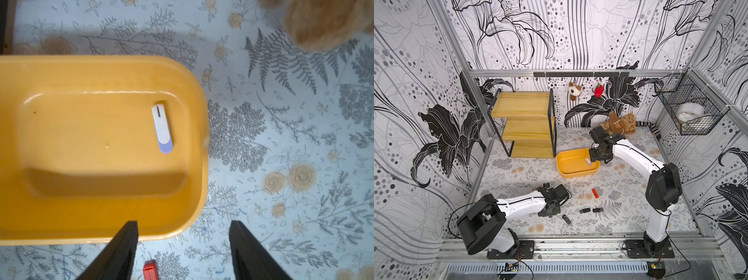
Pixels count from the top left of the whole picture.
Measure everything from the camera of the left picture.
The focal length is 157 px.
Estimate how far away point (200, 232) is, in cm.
22.4
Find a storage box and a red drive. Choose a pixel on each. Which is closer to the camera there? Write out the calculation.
Storage box: pixel (83, 61), depth ~ 14.1 cm
Red drive: pixel (150, 271), depth ~ 21.9 cm
Depths: 14.1 < 21.9
Answer: storage box
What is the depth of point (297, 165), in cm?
22.3
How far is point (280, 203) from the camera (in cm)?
22.5
